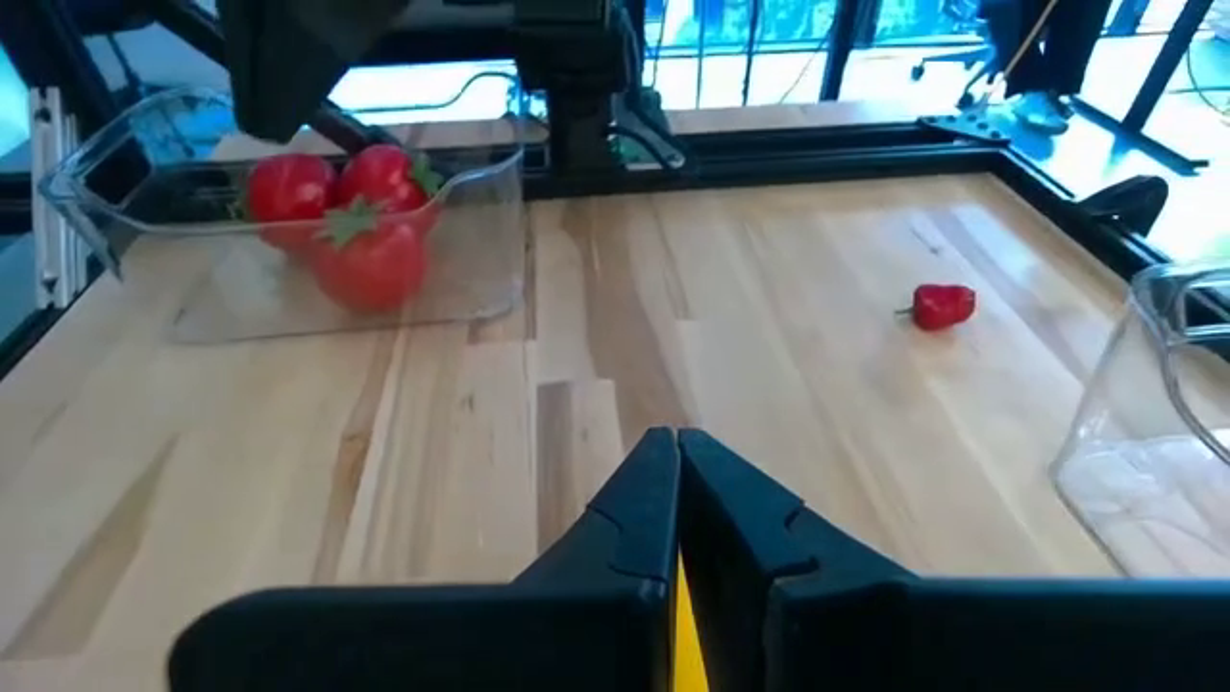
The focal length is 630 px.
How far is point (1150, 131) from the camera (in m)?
2.69
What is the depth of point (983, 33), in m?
2.76
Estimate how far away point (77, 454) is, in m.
0.32
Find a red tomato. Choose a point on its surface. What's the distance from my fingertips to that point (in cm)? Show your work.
Where the fingertips would meet: at (686, 454), depth ≈ 10.9 cm
Red tomato: at (377, 181), depth ≈ 39.8 cm
Ahead = object depth - fingertip depth = 39.8 - 10.9 = 28.9 cm
Right of the fingertips ≈ -17.0 cm
Down from the fingertips ≈ -12.6 cm
Straight-line distance = sqrt(ahead^2 + right^2 + down^2) = sqrt(28.9^2 + (-17.0)^2 + (-12.6)^2) = 35.8 cm
